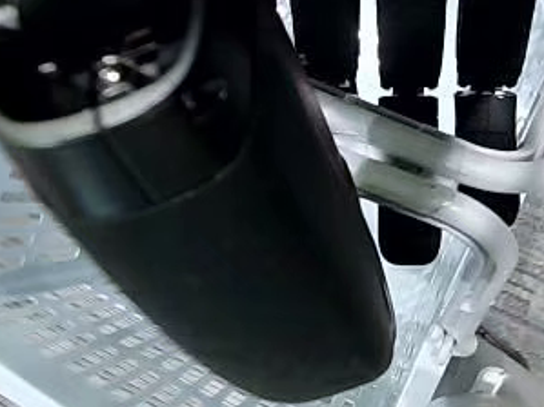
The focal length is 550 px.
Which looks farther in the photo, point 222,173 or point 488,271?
point 488,271

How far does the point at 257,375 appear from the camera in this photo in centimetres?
8.5

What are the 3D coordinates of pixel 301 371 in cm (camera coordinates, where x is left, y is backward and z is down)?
(-0.5, -8.5, 2.5)

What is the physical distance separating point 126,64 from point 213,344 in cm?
4.0

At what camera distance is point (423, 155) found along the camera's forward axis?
0.108 meters

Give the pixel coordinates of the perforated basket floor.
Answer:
[80,309]

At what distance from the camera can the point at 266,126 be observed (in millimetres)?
58

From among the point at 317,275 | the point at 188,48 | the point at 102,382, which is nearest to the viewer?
the point at 188,48

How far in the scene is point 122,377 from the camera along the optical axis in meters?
0.329

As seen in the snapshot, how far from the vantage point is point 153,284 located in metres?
0.067

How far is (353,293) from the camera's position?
0.257 feet

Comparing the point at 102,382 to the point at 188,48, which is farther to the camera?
the point at 102,382

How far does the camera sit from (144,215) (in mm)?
59

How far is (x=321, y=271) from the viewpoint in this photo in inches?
2.82

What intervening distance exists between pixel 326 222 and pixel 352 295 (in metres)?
0.015

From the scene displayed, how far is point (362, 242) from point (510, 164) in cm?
5.3

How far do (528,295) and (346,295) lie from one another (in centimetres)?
55.9

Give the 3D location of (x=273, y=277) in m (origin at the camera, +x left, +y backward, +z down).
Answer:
(0.000, -0.068, 0.009)
